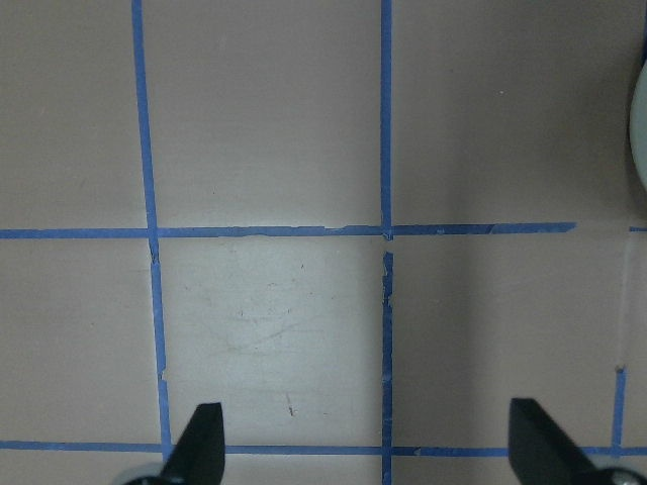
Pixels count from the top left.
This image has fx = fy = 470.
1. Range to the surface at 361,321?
48.1 centimeters
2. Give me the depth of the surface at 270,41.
44.6 centimeters
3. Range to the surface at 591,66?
43.7 centimeters
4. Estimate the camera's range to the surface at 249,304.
48.3 centimeters
